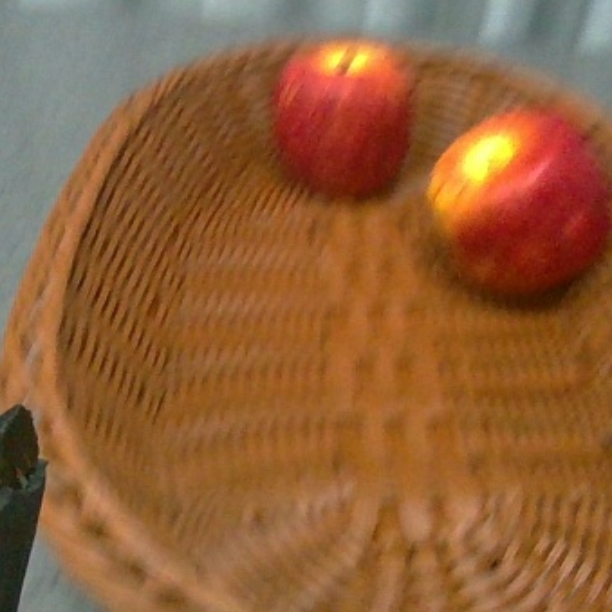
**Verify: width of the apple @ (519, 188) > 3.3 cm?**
Yep.

